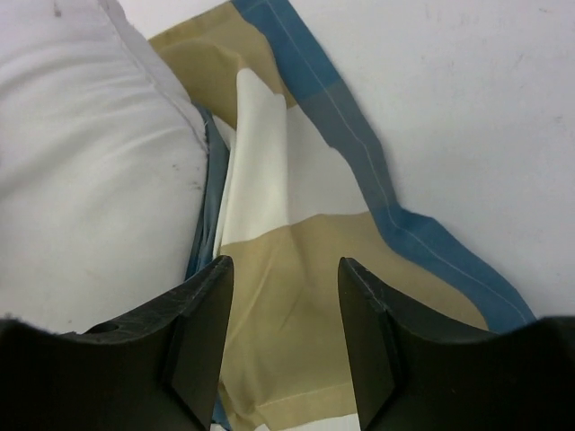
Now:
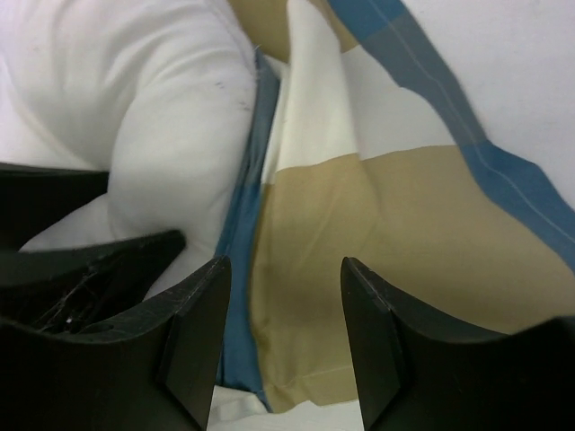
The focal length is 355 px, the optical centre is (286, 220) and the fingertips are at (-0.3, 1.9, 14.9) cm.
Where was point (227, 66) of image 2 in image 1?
[180, 146]
